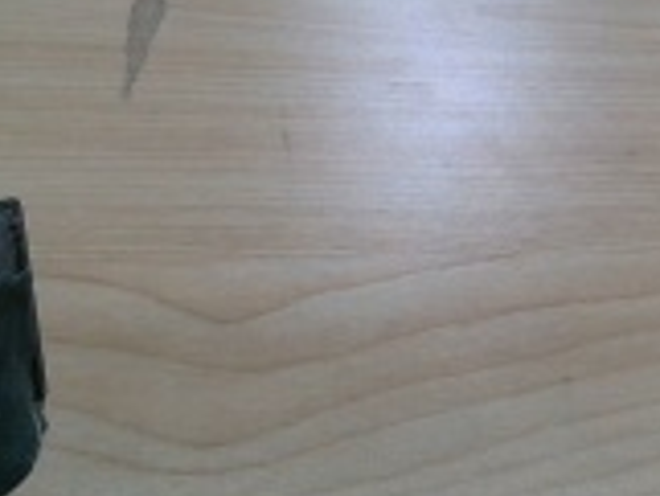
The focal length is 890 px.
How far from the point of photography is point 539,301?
165 mm

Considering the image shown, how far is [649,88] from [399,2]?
7.0 centimetres

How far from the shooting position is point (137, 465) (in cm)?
13.5

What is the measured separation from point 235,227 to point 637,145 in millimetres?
95

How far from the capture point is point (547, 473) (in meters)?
0.14

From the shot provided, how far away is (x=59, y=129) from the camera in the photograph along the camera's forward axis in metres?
0.19

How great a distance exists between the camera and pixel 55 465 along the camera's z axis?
13.4 centimetres

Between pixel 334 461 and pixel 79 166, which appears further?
pixel 79 166

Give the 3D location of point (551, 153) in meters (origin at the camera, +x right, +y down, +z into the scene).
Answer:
(0.050, -0.021, 0.196)

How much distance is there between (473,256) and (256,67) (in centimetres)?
7.4

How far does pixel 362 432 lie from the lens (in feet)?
0.47

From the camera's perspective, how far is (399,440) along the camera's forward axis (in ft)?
0.46

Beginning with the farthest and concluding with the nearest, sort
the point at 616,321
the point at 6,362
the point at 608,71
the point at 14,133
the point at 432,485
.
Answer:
the point at 608,71 > the point at 14,133 > the point at 616,321 > the point at 432,485 > the point at 6,362

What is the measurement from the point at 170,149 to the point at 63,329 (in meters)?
0.05

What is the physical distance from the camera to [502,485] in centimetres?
13.7

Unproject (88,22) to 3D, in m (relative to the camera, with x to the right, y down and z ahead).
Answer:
(-0.059, -0.055, 0.219)

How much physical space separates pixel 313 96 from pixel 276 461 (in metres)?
0.10

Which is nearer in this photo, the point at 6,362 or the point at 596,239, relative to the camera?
the point at 6,362

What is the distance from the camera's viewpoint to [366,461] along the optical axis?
0.454 ft

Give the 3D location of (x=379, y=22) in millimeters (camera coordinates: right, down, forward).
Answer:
(13, -59, 229)

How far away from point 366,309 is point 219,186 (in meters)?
0.04

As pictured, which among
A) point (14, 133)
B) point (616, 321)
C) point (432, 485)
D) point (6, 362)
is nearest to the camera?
point (6, 362)

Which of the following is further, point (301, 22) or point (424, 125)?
point (301, 22)
